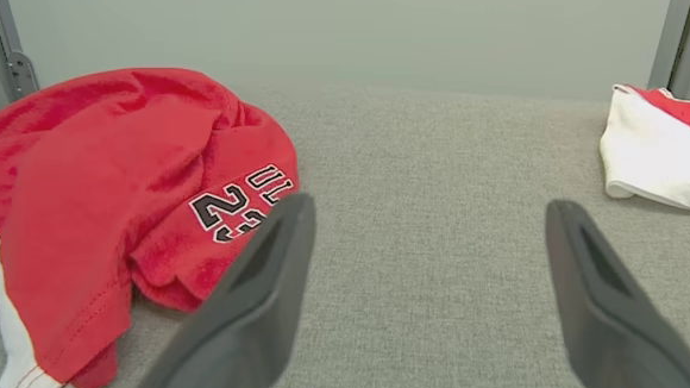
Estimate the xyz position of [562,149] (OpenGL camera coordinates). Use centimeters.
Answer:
(15.2, 3.2, -39.4)

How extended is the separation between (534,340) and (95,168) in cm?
23.3

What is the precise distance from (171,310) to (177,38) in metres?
0.686

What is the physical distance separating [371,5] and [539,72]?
0.264 metres

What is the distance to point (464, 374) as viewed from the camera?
0.244 metres

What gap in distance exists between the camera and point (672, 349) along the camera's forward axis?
69 millimetres

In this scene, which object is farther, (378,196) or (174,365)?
(378,196)

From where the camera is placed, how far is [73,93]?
0.386 metres

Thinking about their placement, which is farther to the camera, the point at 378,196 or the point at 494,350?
the point at 378,196

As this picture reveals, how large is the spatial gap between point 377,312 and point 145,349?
0.338ft

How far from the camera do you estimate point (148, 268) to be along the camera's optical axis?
0.912 ft

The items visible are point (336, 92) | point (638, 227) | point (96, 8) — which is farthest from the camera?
point (96, 8)

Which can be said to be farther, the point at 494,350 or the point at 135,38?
the point at 135,38

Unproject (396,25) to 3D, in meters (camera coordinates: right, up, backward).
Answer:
(0.075, 0.242, -0.828)

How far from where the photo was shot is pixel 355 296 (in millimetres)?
283

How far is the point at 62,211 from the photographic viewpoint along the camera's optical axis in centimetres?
29.3

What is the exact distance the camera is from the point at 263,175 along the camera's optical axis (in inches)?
13.43

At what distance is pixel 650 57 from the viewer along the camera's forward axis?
31.44 inches

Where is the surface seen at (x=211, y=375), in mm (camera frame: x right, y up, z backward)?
(-16, -22, -73)

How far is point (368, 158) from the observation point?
38.6cm

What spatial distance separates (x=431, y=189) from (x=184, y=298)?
0.517 ft

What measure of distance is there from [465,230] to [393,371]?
10.3 cm

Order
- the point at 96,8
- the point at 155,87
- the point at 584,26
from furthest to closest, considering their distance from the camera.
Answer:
the point at 96,8
the point at 584,26
the point at 155,87
